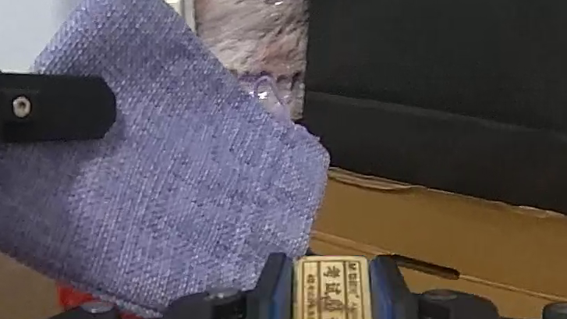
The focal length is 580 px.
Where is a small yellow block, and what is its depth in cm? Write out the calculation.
Position in the image: (333, 308)
Edges: (292, 310), (371, 310)
Size in the image = 371 - 292 = 79 px
Actual size ≈ 1.5 cm
Depth = focal length * actual size / size in the image = 580 * 1.5 / 79 = 11.0 cm
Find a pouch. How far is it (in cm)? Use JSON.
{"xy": [150, 169], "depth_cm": 18.0}
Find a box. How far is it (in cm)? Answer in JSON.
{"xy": [485, 239], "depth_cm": 41.8}
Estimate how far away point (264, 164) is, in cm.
21.4
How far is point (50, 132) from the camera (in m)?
0.142
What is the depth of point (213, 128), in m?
0.200
